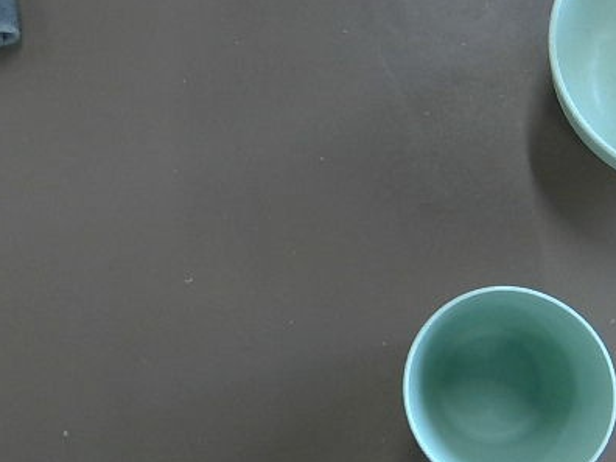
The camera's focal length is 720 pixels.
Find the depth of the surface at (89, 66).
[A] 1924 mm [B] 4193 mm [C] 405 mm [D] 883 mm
C
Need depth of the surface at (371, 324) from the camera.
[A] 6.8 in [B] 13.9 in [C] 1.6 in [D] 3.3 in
B
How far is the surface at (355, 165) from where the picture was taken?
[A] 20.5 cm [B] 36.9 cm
B
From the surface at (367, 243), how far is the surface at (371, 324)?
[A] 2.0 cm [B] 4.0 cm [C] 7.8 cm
B
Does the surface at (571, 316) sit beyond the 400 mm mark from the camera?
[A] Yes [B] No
B
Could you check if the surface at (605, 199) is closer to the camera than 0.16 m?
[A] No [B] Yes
A
